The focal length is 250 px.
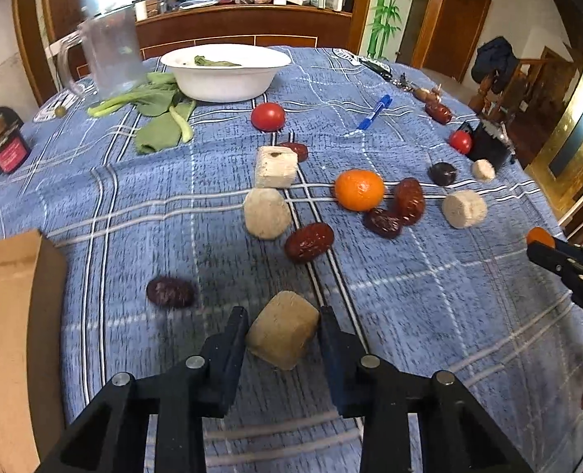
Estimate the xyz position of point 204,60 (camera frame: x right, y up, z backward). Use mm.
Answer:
(-110, 232, -258)

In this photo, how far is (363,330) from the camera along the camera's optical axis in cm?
13.5

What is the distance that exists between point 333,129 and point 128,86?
0.935 ft

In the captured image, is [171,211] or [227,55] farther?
[227,55]

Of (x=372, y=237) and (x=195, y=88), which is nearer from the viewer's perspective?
(x=372, y=237)

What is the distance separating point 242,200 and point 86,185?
0.145 m

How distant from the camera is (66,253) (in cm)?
13.6

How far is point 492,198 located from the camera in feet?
0.701

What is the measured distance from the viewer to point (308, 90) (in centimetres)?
29.3

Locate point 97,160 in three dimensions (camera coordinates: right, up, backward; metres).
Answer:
(-0.186, 0.076, -0.185)

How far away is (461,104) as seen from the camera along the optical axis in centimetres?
35.7

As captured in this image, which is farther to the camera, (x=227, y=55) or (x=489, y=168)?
(x=227, y=55)

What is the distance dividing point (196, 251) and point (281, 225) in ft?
0.182

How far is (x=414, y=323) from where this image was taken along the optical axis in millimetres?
139

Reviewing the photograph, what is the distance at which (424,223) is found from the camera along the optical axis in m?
0.185

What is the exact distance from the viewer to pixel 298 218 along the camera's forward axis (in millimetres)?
174

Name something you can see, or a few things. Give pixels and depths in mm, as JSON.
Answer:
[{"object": "rough tan block", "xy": [283, 330], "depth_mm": 102}]

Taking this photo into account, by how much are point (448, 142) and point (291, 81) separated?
0.731ft
